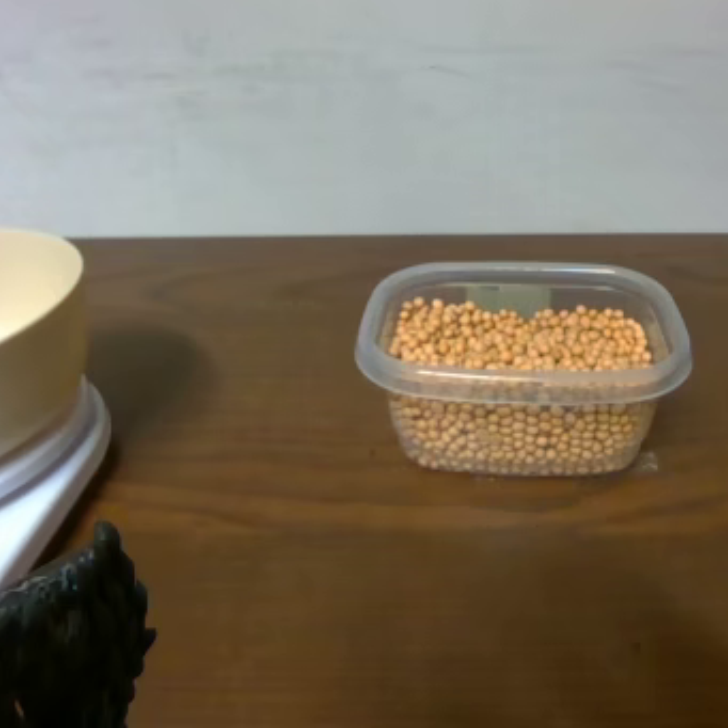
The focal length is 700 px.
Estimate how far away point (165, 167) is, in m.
0.588
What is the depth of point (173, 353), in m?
0.459
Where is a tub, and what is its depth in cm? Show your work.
Position in the image: (521, 374)
Opposite edges: (361, 369), (690, 369)
Size in pixels = 690 − 361 = 329 px
Real size ≈ 15.0 cm
Depth = focal length × real size / size in pixels = 700 × 15.0 / 329 = 31.9 cm
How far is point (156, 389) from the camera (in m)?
0.423
